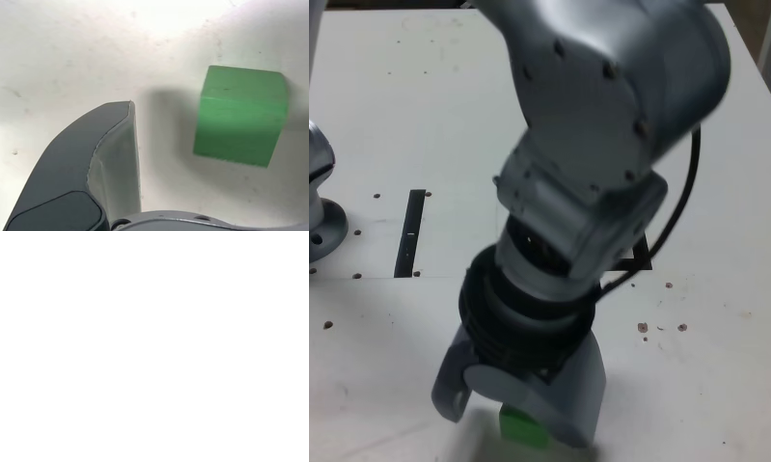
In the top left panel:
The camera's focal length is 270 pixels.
Distance of pixel [30, 154] from camera < 490 millimetres? True or false?
true
depth check: pixel [64, 223] beyond the green cube at pixel [241, 114]? True or false?
false
As seen in the photo, which lies farther from the camera: pixel [201, 45] or pixel [55, 117]?
pixel [55, 117]
For this image, determine the depth of pixel [222, 22].
155 millimetres
I want to know how far pixel [55, 117] is from the green cube at pixel [241, 114].
154 millimetres
Please report the distance between the lens and pixel [104, 23].
172 millimetres
